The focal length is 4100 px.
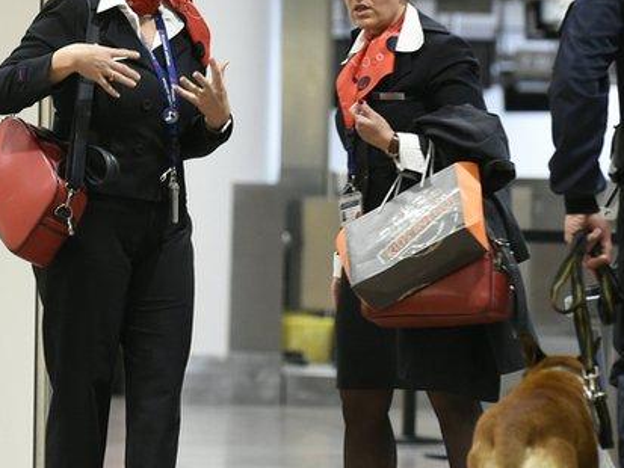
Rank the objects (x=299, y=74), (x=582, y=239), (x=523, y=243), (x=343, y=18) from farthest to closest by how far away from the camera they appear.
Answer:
(x=343, y=18)
(x=299, y=74)
(x=523, y=243)
(x=582, y=239)

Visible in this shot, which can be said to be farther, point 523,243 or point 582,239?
point 523,243

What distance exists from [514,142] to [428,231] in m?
48.7

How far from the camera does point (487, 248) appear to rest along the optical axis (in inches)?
366

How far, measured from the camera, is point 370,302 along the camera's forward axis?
9456 millimetres

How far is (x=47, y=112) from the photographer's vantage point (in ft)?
36.2

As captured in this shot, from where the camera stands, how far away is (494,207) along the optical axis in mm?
9882

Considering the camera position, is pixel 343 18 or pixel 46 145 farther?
pixel 343 18

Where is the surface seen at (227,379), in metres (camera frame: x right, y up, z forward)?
(-0.55, -0.95, 26.74)

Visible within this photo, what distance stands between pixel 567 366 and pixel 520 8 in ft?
140

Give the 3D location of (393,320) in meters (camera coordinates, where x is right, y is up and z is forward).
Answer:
(0.19, -0.20, 9.55)

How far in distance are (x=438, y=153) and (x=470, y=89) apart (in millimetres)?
313

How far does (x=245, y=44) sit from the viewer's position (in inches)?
1025

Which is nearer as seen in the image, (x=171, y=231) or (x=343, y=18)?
(x=171, y=231)

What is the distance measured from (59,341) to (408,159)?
93 centimetres

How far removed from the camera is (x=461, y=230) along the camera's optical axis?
9215 millimetres

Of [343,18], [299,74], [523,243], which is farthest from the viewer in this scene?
[343,18]

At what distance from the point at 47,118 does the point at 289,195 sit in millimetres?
15511

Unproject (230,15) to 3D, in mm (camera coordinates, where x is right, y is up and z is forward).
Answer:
(-517, 1385, 26021)

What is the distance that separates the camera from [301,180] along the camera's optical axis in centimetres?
2855

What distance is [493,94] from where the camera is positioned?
57633mm

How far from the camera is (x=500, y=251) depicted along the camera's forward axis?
9505mm

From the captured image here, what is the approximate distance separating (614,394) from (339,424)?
10431 mm
